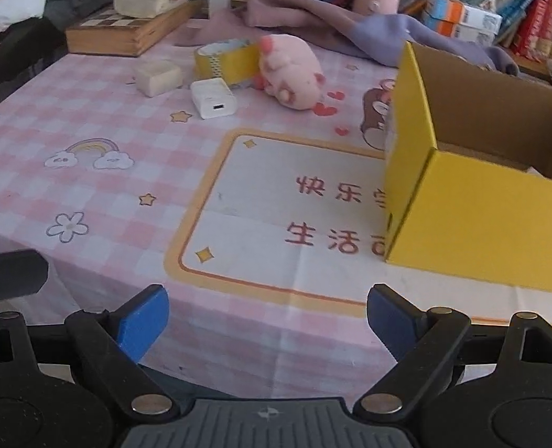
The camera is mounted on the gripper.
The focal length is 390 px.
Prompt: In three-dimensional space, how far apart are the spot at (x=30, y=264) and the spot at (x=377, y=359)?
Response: approx 23.7 centimeters

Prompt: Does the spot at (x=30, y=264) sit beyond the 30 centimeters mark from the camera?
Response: no

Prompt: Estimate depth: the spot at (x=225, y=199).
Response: Close to 35.6 centimeters.

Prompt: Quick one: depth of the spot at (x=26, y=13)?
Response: About 58.4 centimeters from the camera.

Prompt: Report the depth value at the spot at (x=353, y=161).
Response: Roughly 41.1 centimeters from the viewpoint.

